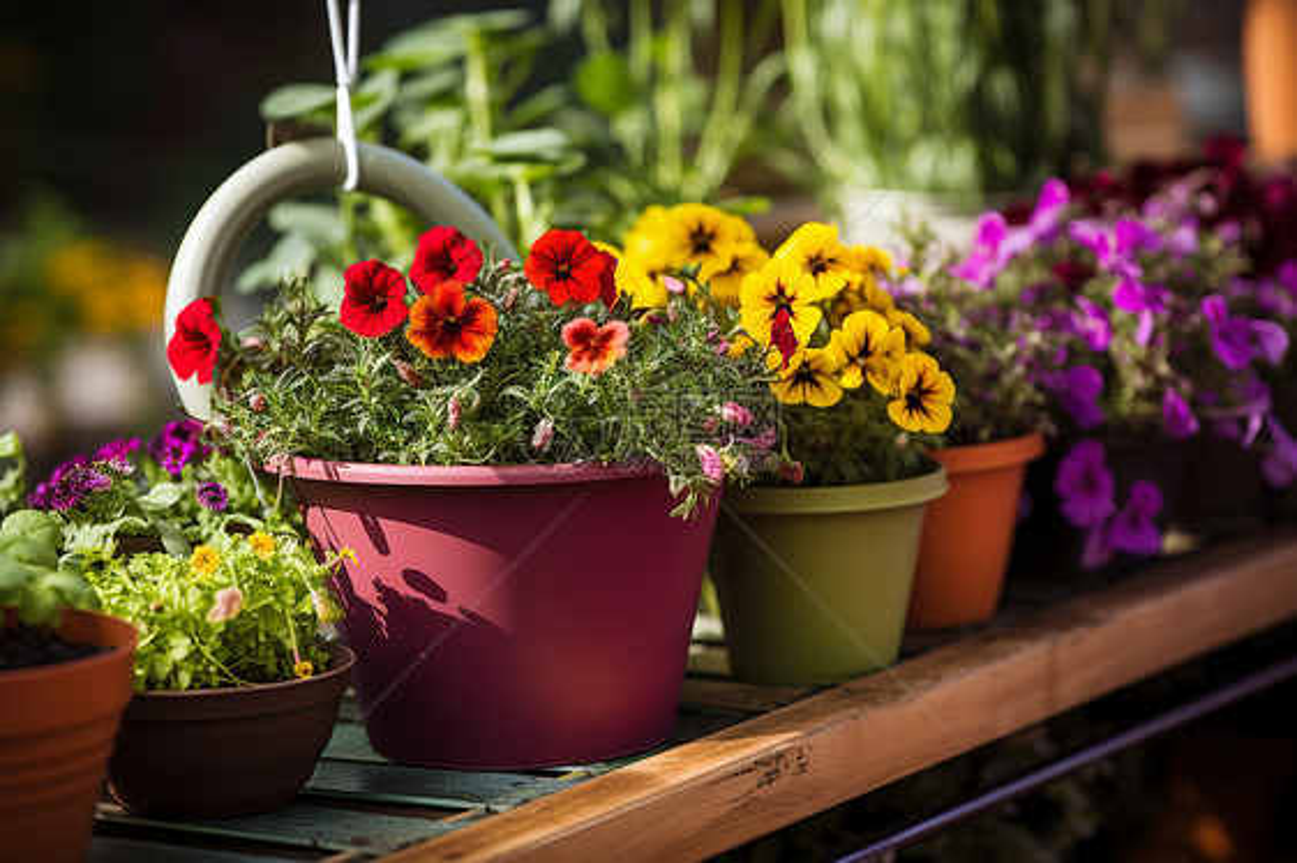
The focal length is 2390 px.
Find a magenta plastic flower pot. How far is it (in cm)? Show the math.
Position in the image: (508, 608)
Edge pixels: (310, 529), (688, 640)
Size in pixels = sqrt((688 - 310)^2 + (640 - 529)^2) = 394 px
Actual size: about 23.8 cm
Distance from the camera = focal length * actual size / size in pixels = 2390 * 23.8 / 394 = 144.4 cm
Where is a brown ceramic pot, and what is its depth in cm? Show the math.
Position in the image: (227, 744)
Edge pixels: (109, 785), (345, 691)
Size in pixels = sqrt((345 - 109)^2 + (785 - 691)^2) = 254 px
Actual size: about 14.6 cm
Distance from the camera = focal length * actual size / size in pixels = 2390 * 14.6 / 254 = 137.4 cm
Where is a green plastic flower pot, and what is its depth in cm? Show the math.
Position in the image: (818, 575)
Edge pixels: (730, 651), (945, 469)
Size in pixels = sqrt((945 - 730)^2 + (651 - 469)^2) = 282 px
Actual size: about 19.1 cm
Distance from the camera = focal length * actual size / size in pixels = 2390 * 19.1 / 282 = 161.9 cm
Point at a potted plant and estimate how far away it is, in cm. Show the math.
Position in the image: (497, 485)
Edge pixels: (349, 268), (658, 739)
Size in pixels = sqrt((658 - 349)^2 + (739 - 268)^2) = 563 px
Actual size: about 33.9 cm
Distance from the camera = focal length * actual size / size in pixels = 2390 * 33.9 / 563 = 143.9 cm
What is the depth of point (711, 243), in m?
1.654
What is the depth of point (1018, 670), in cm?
170.0
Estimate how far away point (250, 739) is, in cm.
137.2
